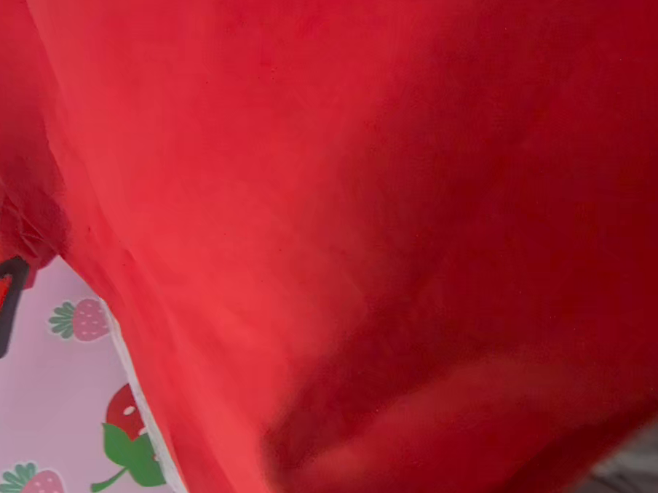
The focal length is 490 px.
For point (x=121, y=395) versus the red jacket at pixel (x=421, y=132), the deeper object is point (x=121, y=395).
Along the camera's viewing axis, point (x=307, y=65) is 7.5 cm out.
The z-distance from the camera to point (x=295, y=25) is 7.4 cm.
